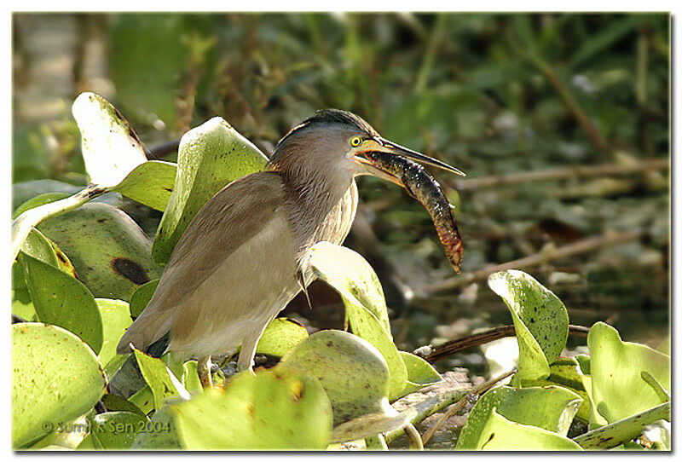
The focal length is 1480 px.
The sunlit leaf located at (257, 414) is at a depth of 714mm.
